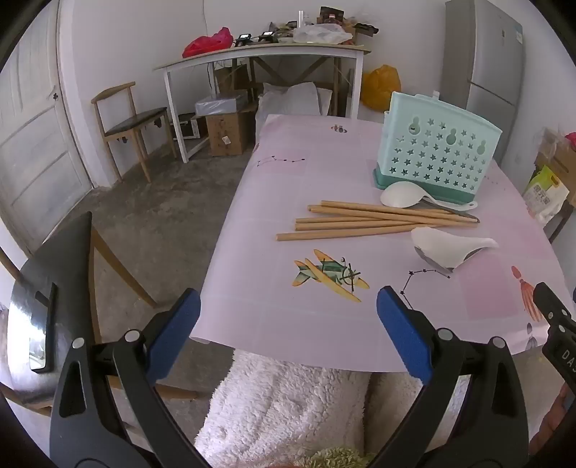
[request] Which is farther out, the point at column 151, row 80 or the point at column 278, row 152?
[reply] point at column 151, row 80
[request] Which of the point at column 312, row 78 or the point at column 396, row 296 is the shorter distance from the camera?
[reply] point at column 396, row 296
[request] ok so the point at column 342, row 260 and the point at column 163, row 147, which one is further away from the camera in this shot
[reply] point at column 163, row 147
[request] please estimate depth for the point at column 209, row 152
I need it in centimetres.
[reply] 147
